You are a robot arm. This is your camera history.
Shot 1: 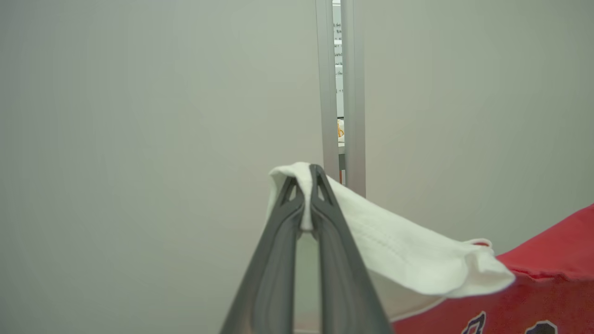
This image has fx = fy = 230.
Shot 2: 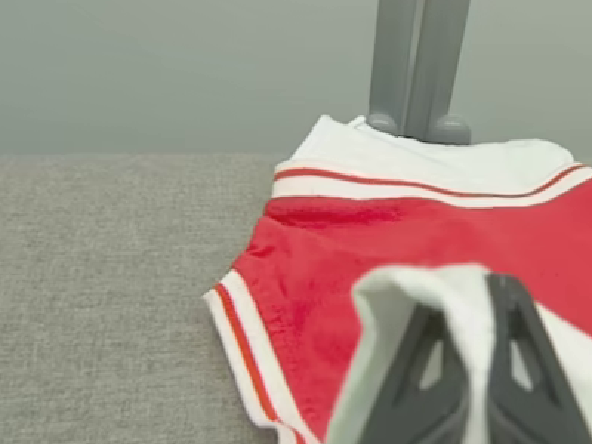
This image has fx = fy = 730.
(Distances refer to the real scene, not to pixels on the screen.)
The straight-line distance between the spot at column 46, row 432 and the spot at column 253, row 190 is 14.3 centimetres.
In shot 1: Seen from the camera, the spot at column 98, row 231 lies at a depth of 35.9 centimetres.
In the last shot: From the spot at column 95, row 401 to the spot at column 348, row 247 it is 10.1 centimetres.
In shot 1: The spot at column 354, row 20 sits 40.9 centimetres from the camera.
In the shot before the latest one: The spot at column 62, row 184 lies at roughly 34.3 centimetres from the camera.
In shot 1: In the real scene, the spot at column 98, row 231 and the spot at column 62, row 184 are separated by 9.3 centimetres, point to point.
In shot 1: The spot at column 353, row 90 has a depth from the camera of 42.7 centimetres.
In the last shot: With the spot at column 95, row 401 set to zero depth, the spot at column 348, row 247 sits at 4.9 centimetres.
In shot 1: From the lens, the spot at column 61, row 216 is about 34.7 centimetres away.
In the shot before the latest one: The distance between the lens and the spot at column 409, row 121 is 44.4 centimetres.
